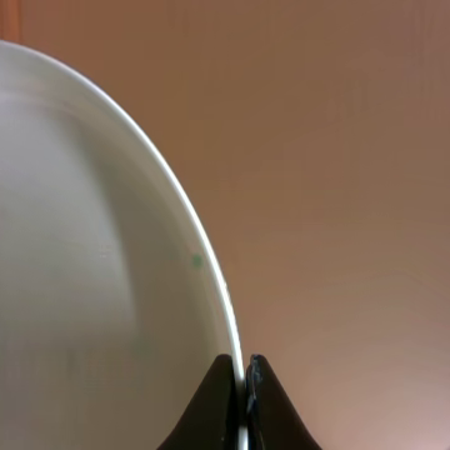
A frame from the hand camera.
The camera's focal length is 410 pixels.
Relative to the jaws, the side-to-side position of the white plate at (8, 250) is 7.3 centimeters to the left.
